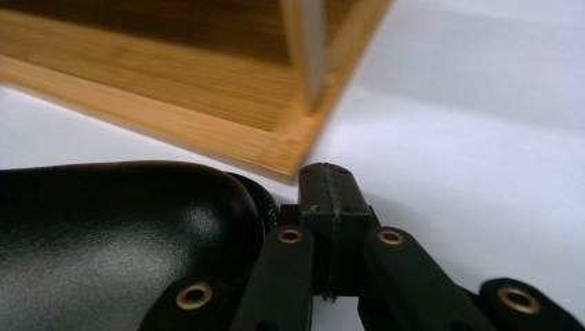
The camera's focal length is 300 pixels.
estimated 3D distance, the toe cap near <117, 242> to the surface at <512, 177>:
153 mm
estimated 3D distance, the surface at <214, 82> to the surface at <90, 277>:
139 mm
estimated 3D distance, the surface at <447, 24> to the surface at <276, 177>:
152 mm
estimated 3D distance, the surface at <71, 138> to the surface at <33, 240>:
126 mm
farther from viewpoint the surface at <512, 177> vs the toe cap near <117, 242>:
The surface at <512, 177>
